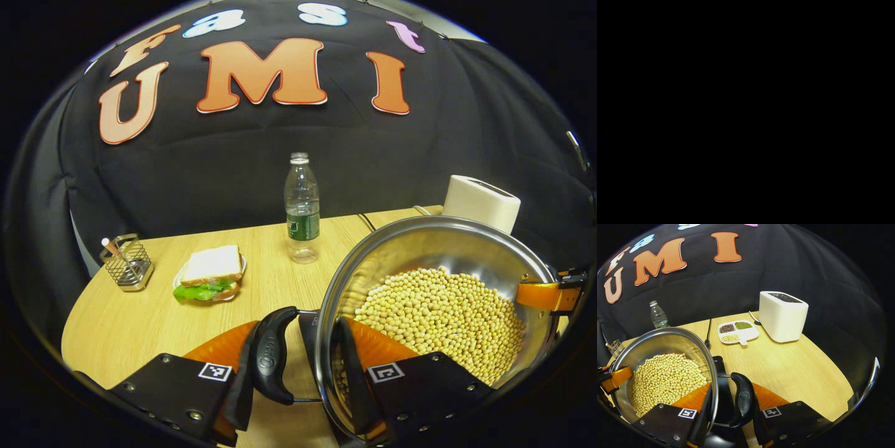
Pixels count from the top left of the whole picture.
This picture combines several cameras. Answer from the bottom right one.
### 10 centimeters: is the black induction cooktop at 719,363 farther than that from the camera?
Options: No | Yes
Yes

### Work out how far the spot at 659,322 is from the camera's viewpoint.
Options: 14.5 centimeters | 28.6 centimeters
28.6 centimeters

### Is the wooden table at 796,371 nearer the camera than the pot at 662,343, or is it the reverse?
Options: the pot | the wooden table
the pot

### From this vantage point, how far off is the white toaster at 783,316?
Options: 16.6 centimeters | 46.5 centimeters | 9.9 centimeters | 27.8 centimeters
27.8 centimeters

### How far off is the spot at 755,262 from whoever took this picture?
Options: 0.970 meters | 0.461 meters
0.461 meters

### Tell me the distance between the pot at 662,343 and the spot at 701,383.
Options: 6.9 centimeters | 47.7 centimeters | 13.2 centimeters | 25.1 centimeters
13.2 centimeters

